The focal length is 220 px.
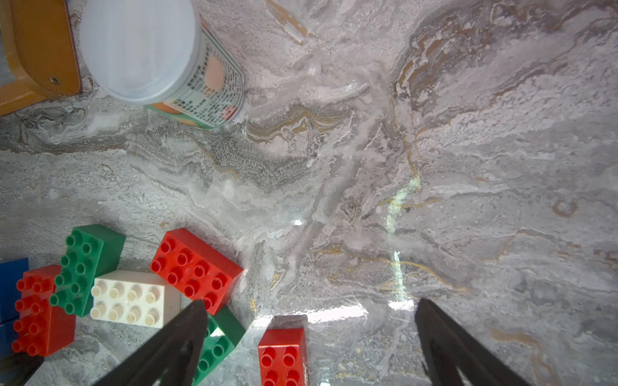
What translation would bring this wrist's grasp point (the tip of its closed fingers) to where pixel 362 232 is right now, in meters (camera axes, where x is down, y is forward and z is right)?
(-0.019, 0.073, 0.041)

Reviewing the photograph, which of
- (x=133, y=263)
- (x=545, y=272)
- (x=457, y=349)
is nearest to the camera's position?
(x=457, y=349)

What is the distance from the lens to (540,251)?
0.152 m

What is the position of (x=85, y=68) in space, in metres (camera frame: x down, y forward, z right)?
(-0.106, 0.203, -0.210)

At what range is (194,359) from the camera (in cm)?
8.8

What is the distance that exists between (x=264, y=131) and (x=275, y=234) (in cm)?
8.0

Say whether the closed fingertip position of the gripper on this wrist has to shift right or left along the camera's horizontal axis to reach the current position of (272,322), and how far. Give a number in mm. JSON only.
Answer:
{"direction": "left", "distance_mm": 31}

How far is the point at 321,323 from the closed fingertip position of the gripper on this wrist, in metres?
0.091

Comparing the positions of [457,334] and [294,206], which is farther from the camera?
[294,206]

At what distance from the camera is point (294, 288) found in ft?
0.575

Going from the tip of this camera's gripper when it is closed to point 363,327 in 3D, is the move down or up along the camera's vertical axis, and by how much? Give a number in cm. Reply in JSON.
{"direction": "down", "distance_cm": 4.9}

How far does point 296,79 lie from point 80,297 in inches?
9.59

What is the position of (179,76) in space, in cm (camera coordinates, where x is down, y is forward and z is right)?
(-5.6, 11.5, -6.9)

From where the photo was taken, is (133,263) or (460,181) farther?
(133,263)

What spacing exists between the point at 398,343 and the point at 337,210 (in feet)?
0.340

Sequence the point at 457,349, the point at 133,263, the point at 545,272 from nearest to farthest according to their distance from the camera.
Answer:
the point at 457,349 < the point at 545,272 < the point at 133,263

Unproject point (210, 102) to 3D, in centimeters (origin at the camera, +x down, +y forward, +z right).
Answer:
(-5.5, 14.8, -6.8)

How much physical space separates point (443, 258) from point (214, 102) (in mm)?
196

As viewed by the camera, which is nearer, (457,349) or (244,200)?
(457,349)

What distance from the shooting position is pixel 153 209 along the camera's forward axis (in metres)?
0.192

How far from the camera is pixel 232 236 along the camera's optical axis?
0.598 ft

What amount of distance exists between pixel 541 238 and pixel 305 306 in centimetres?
17.7

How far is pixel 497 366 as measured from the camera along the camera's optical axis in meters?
0.061

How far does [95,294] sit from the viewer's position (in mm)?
174

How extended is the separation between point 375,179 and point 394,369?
13.5 cm

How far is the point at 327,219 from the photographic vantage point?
0.172 meters

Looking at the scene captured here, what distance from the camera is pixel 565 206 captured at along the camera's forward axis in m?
0.150
